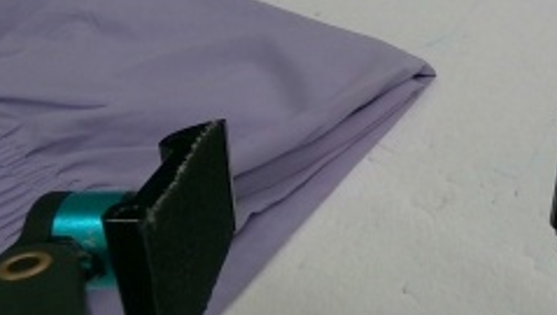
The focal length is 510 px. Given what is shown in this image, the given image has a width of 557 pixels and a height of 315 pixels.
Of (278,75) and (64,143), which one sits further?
(278,75)

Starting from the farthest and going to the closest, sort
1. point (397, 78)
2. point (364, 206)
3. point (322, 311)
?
point (397, 78) > point (364, 206) > point (322, 311)

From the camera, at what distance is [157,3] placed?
0.997 ft

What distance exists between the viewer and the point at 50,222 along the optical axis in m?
0.088

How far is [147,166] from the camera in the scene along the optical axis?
210mm

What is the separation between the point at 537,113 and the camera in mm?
223

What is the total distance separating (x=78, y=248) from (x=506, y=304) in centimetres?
13.7

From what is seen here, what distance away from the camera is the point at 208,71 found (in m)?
0.257

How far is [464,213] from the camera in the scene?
0.618 feet

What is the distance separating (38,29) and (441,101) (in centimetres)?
21.7

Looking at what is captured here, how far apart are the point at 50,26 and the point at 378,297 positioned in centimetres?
23.1

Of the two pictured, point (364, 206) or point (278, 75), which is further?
point (278, 75)

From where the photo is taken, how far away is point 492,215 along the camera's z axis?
186 mm

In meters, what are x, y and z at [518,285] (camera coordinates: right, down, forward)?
(0.083, 0.044, 0.163)

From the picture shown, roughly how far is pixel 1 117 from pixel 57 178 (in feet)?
0.125

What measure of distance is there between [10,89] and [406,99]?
17.1cm

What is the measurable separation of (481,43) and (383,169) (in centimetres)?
11.0

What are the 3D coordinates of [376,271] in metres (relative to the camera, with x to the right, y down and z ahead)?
(0.035, 0.041, 0.176)

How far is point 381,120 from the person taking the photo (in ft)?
0.746

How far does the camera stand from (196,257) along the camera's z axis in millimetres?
94

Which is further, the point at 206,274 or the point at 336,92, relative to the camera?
the point at 336,92

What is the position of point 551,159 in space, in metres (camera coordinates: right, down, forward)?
(0.116, 0.001, 0.202)

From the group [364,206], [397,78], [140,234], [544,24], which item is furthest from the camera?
[544,24]
